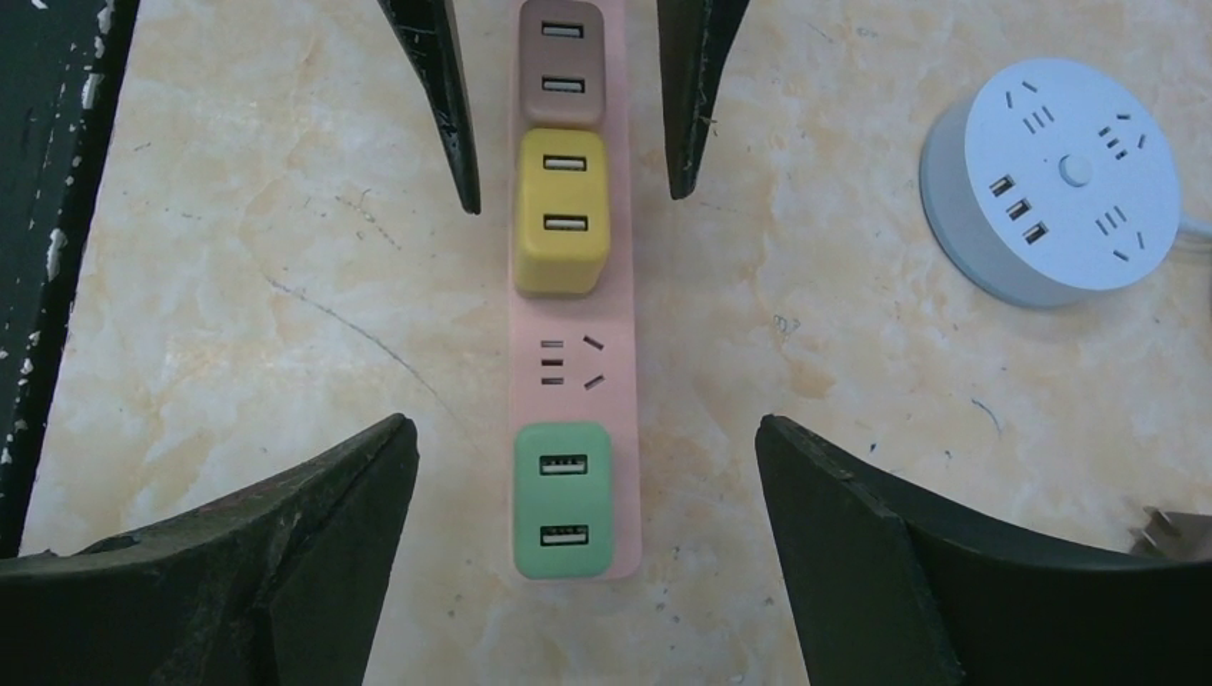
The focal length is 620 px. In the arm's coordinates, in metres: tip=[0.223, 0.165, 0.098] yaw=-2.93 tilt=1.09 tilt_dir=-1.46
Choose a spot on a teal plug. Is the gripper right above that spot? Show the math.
Teal plug: pixel (562, 450)
Where the gripper would land: (580, 436)
Offset right in the image ≈ -0.005 m
Offset up in the image ≈ -0.003 m
Image right, in the arm's axes = (cos(yaw), sin(yaw)) = (cos(-2.93), sin(-2.93)) = (-0.978, -0.210)
Image up, in the arm's axes = (-sin(yaw), cos(yaw)) = (0.210, -0.978)
Move = offset right × image right + offset up × image up = -0.005 × (-0.978, -0.210) + (-0.003) × (0.210, -0.978) = (0.004, 0.004) m
New position = tip + move = (0.223, 0.165) + (0.004, 0.004) = (0.227, 0.169) m
Length of the move = √(0.004² + 0.004²) = 0.006 m
Lined up (within 0.02 m)? 0.006 < 0.02, so yes
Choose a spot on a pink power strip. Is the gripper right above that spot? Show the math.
Pink power strip: pixel (586, 325)
Where the gripper would land: (580, 436)
Offset right in the image ≈ 0.009 m
Offset up in the image ≈ 0.042 m
Image right, in the arm's axes = (cos(yaw), sin(yaw)) = (cos(-2.93), sin(-2.93)) = (-0.978, -0.210)
Image up, in the arm's axes = (-sin(yaw), cos(yaw)) = (0.210, -0.978)
Move = offset right × image right + offset up × image up = 0.009 × (-0.978, -0.210) + 0.042 × (0.210, -0.978) = (0.000, -0.043) m
New position = tip + move = (0.223, 0.165) + (0.000, -0.043) = (0.223, 0.122) m
Length of the move = √(0.000² + (-0.043)²) = 0.043 m
Lined up (within 0.02 m)? 0.043 ≥ 0.02, so no
